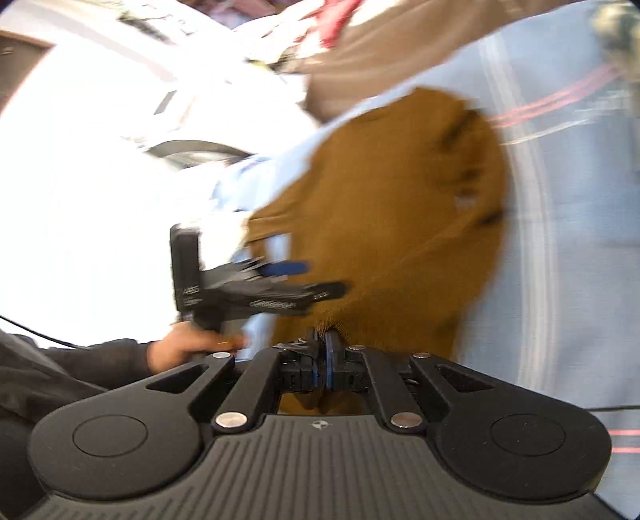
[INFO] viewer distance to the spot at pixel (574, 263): 178 mm
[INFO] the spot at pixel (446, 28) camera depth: 734 mm
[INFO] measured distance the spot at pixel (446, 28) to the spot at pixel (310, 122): 684 mm
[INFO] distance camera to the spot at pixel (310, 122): 1178 mm
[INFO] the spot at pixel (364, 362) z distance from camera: 88 mm
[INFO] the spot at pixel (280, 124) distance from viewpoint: 1087 mm
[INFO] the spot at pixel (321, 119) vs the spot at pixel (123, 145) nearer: the spot at pixel (123, 145)
